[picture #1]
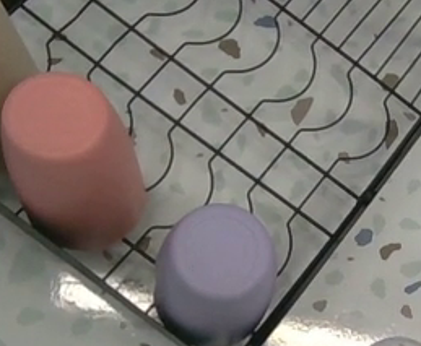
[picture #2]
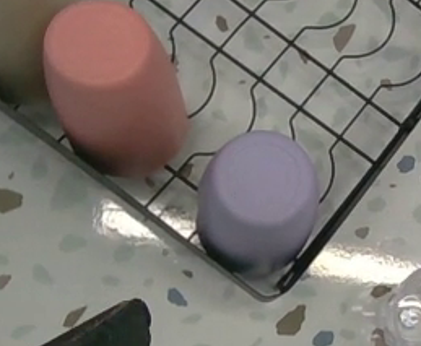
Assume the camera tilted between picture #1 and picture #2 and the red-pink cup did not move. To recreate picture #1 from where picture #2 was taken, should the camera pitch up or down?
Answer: up
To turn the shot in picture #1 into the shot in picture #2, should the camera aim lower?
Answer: yes
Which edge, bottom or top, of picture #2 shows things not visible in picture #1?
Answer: bottom
